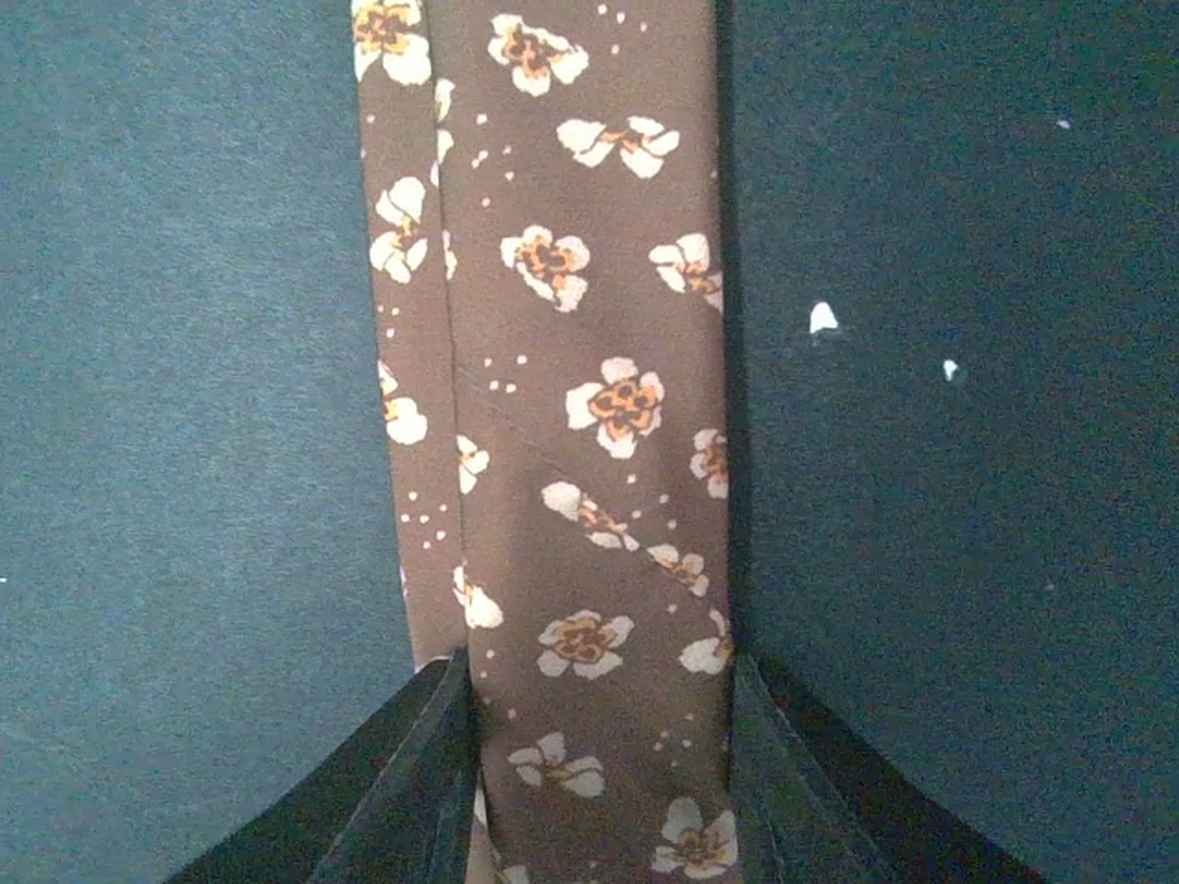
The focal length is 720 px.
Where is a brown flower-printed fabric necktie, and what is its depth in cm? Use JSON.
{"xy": [538, 133], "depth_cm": 8.0}
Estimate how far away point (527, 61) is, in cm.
7.9
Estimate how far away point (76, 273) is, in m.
0.094
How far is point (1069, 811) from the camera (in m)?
0.099
